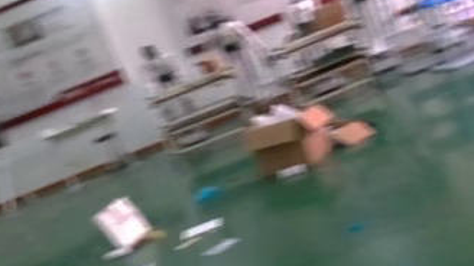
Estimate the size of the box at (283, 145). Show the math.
Actual size ≈ 60.6 cm
Opposite edges: (253, 153), (326, 134)
Size in the image = √((326 - 253)² + (153 - 134)²) = 75 px
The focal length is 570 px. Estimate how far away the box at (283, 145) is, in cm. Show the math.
Depth = focal length × actual size / size in the image = 570 × 60.6 / 75 = 460.6 cm
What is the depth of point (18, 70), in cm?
709.2
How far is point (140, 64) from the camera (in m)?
7.250
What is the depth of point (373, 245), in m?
2.995
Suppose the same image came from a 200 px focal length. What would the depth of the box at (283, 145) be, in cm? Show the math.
Depth = focal length × actual size / size in the image = 200 × 60.6 / 75 = 161.6 cm
